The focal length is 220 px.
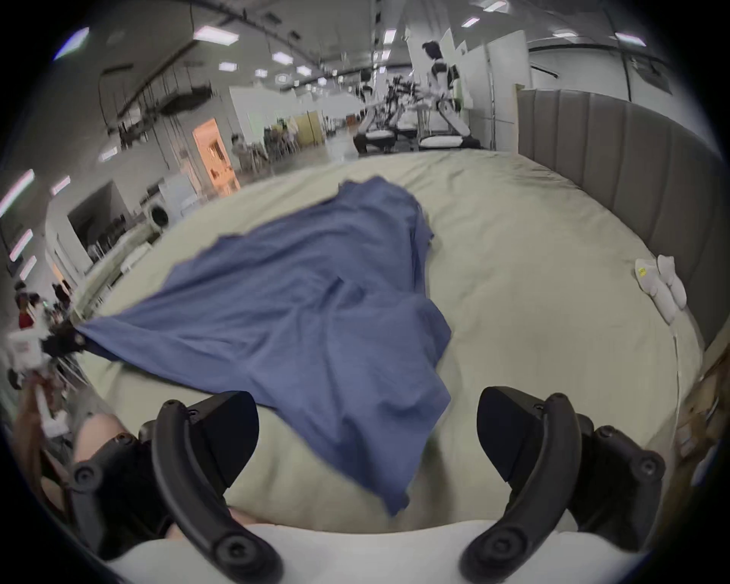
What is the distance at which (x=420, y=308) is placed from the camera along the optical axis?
0.190 m

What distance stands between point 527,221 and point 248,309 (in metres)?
0.439

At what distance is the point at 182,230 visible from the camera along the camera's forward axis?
0.700 metres

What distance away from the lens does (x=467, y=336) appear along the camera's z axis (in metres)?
0.173

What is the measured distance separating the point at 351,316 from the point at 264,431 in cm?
13.0

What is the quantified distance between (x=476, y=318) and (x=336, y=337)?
13.1 cm

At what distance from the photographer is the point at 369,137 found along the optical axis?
306.7 centimetres

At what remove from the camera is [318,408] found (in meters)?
0.147

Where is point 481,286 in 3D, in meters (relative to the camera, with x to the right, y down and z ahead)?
(0.125, -0.006, 0.209)

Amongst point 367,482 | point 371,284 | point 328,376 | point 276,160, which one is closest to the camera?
point 367,482

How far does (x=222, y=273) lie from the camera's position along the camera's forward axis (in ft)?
1.026

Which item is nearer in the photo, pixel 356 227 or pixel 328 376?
pixel 328 376

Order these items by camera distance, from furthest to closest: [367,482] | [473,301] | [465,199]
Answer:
1. [465,199]
2. [473,301]
3. [367,482]

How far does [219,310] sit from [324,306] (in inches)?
6.09

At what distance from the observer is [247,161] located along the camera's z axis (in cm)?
509.9

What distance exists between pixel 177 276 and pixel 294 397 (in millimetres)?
392

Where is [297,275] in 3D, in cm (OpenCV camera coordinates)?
(-8.5, -2.1, 26.5)

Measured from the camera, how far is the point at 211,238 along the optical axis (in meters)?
0.475

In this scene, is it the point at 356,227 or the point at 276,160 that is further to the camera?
the point at 276,160

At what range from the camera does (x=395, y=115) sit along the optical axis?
12.201ft

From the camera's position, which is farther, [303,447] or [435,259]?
[435,259]

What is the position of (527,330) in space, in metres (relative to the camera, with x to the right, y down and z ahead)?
(0.151, 0.036, 0.161)

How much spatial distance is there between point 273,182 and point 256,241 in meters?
0.609
